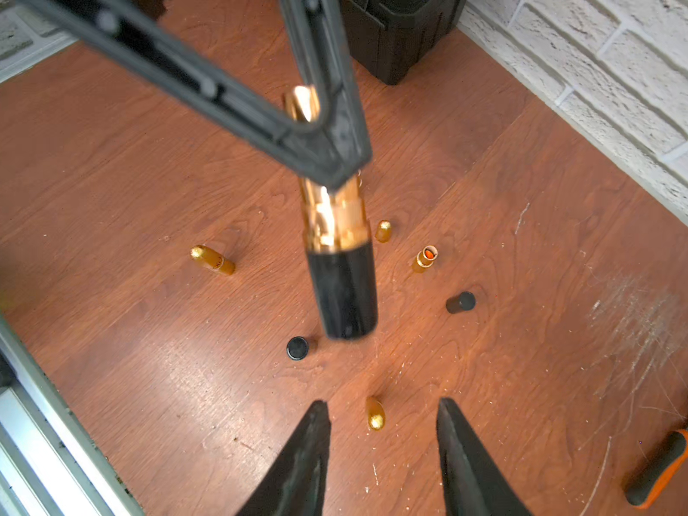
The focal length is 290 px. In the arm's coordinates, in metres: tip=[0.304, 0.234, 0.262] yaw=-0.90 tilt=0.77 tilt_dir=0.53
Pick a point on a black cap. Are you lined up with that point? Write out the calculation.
Black cap: at (299, 345)
Spot straight below the gripper: (359, 368)
Offset right in the image ≈ -0.058 m
Offset up in the image ≈ 0.024 m
Image right, in the arm's axes = (cos(yaw), sin(yaw)) = (cos(-0.90), sin(-0.90)) = (0.622, -0.783)
Image up, in the arm's axes = (-sin(yaw), cos(yaw)) = (0.783, 0.622)
Move = offset right · image right + offset up · image up = -0.058 · (0.622, -0.783) + 0.024 · (0.783, 0.622) = (-0.017, 0.060) m
Goal = tip + move = (0.304, 0.234) + (-0.017, 0.060) = (0.287, 0.294) m
Distance to move = √((-0.017)² + 0.060²) = 0.062 m
Lined up (within 0.02 m)? 0.062 ≥ 0.02, so no
